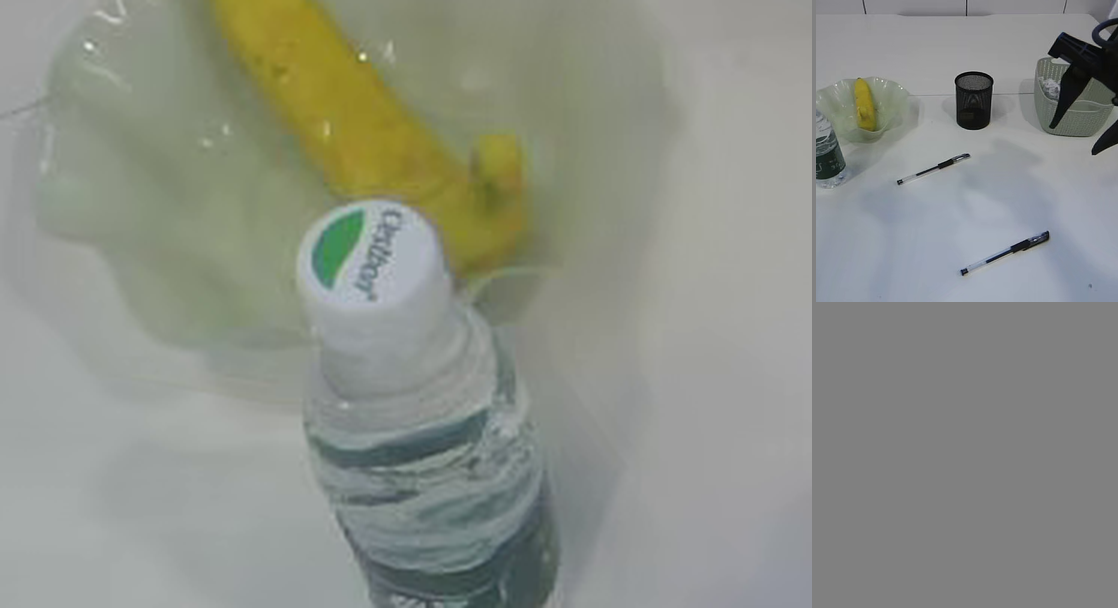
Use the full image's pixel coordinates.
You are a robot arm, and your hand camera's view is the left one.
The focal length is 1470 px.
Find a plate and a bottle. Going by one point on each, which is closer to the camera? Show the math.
Plate: pixel (112, 160), depth ~ 53.3 cm
Bottle: pixel (429, 474), depth ~ 35.5 cm
Depths: 35.5 < 53.3
Closer to the camera: bottle
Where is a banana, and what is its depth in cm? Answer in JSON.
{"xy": [313, 67], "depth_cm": 53.1}
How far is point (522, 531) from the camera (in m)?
0.392
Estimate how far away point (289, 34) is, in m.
0.537
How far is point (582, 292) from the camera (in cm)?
52.5
